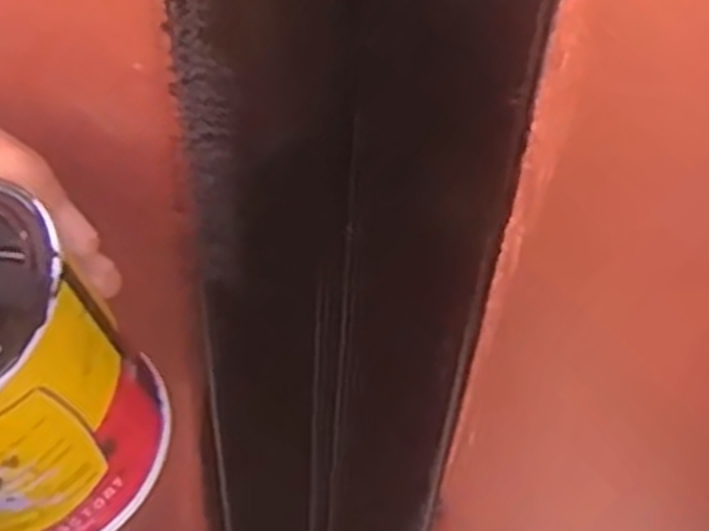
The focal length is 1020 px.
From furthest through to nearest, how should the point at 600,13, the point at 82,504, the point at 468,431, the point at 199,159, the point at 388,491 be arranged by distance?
the point at 388,491 > the point at 468,431 > the point at 199,159 > the point at 82,504 > the point at 600,13

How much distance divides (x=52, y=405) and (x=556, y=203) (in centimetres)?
11.0

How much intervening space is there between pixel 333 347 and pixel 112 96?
0.344 feet

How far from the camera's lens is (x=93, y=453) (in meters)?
0.196

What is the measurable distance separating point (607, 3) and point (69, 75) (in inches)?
4.53

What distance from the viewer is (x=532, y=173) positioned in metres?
0.213

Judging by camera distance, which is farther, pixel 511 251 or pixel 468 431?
pixel 468 431

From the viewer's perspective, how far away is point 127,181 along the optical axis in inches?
9.59

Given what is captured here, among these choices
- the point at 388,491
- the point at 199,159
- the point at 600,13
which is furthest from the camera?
the point at 388,491

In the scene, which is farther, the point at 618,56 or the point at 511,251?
the point at 511,251

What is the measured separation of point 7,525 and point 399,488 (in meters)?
0.157

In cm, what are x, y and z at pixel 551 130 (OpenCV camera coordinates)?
(3.9, -2.7, 20.3)

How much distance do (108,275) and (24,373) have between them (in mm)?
52

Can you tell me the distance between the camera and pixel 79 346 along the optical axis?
0.600ft

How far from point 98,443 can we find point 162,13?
0.086 meters

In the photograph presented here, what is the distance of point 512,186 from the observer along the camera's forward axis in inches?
8.54

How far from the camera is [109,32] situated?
0.684 ft

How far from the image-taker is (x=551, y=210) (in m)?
0.219

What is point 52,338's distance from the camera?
0.571ft

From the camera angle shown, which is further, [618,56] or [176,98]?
[176,98]

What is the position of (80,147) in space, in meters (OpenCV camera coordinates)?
(-0.065, -0.028, 0.239)

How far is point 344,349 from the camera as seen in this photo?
29.2cm

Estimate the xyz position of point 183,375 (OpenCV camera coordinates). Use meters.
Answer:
(-0.052, 0.033, 0.306)
